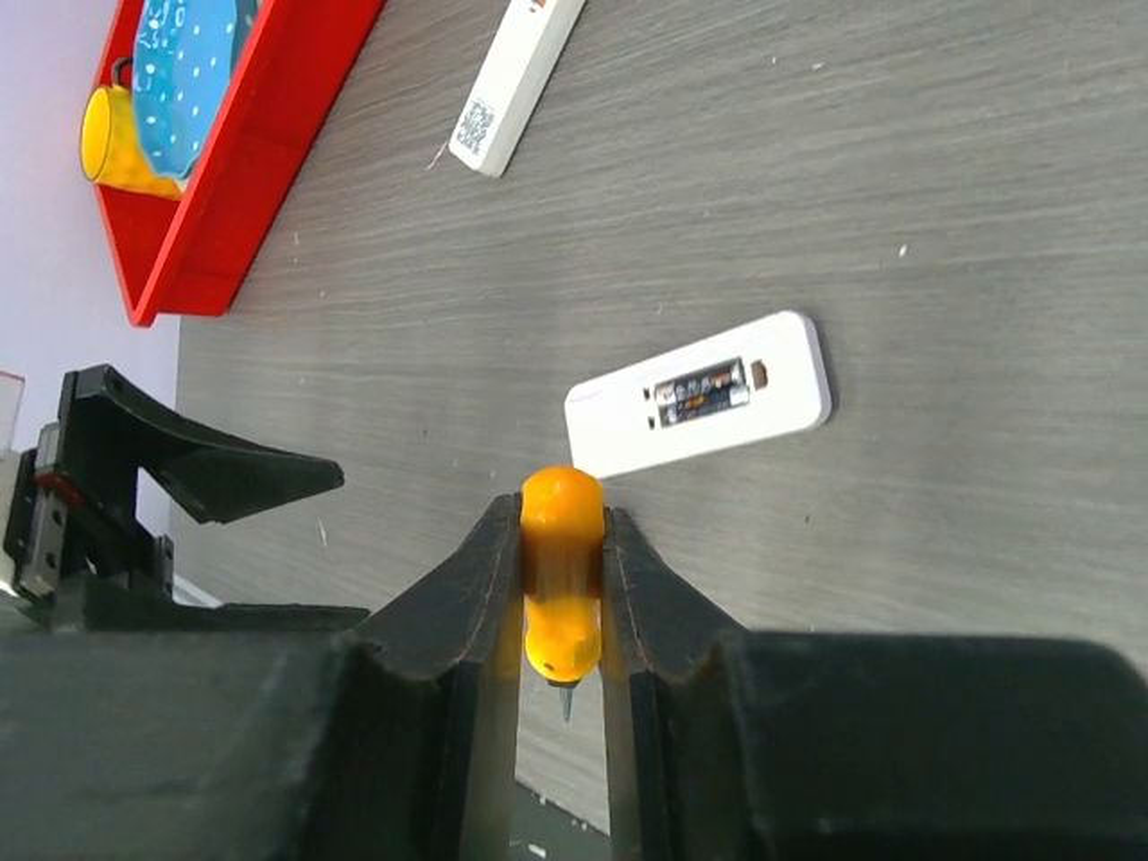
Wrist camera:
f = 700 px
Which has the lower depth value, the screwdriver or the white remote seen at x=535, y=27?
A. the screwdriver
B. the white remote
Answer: A
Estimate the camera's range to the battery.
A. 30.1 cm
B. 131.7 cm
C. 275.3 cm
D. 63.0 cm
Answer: A
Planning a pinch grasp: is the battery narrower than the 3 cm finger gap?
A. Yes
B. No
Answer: A
